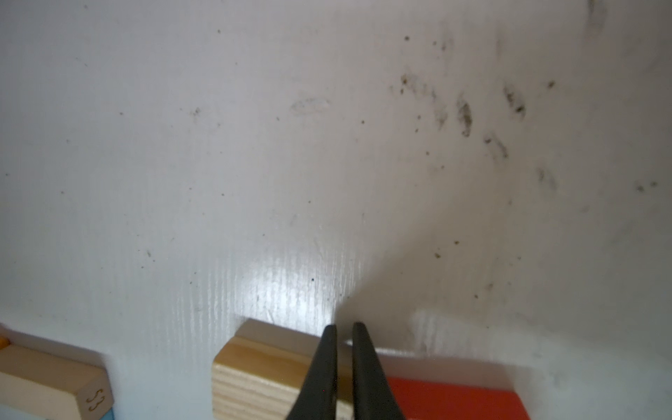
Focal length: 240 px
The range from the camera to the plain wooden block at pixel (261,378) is 97 millimeters.
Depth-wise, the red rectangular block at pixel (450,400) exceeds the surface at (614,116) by 21 millimeters.
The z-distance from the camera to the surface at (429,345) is 101 millimeters.
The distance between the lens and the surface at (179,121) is 97 millimeters.
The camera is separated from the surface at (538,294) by 88 millimeters.
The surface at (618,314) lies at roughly 85 millimeters from the camera.
